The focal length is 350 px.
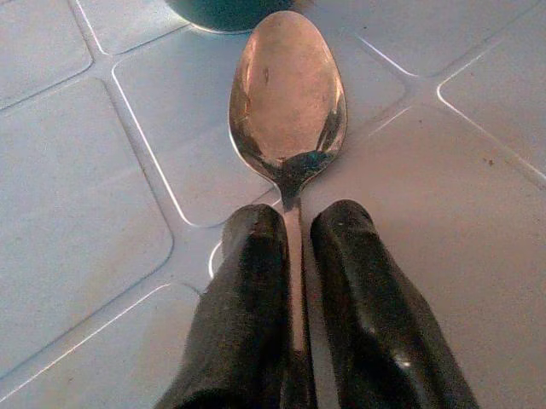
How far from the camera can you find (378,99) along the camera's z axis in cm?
13.2

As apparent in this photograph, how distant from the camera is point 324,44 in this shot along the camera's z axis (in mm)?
133

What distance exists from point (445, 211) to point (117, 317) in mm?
106

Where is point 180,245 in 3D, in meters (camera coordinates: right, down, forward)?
(-0.029, 0.015, 0.109)

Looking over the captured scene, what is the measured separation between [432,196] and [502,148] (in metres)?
0.034

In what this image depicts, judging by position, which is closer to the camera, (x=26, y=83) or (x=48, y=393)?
(x=48, y=393)

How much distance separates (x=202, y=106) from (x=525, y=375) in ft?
0.424

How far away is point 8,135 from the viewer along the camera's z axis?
0.134 meters

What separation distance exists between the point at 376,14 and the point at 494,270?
0.119 m

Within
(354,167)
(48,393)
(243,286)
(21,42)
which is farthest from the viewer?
(21,42)

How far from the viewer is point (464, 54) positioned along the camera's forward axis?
14.4 centimetres

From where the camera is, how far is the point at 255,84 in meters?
0.128

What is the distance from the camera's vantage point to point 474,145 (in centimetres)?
12.3

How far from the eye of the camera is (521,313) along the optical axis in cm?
9.5

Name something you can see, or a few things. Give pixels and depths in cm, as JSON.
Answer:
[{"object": "spoon", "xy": [288, 118], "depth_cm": 12.4}]

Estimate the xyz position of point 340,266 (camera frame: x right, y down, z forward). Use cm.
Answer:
(1.4, 1.4, 7.0)

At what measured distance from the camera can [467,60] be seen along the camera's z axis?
0.143 meters

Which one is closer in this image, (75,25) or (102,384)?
(102,384)
